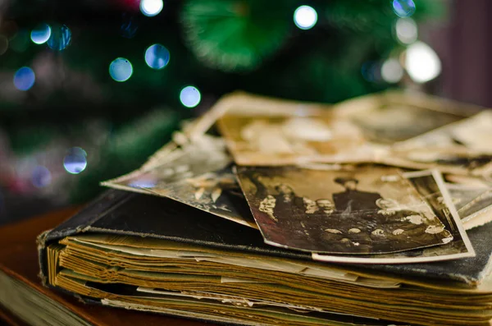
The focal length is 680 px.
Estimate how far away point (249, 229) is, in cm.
38.0
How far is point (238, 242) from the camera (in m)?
0.367
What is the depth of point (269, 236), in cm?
35.7
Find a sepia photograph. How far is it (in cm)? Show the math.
Location: (341, 210)
Opposite edges: (246, 197), (453, 225)
Span in pixels = √((453 - 246)² + (225 - 197)²) = 209 px
Real span ≈ 12.0 cm
Depth = focal length × real span / span in pixels = 680 × 12.0 / 209 = 39.0 cm
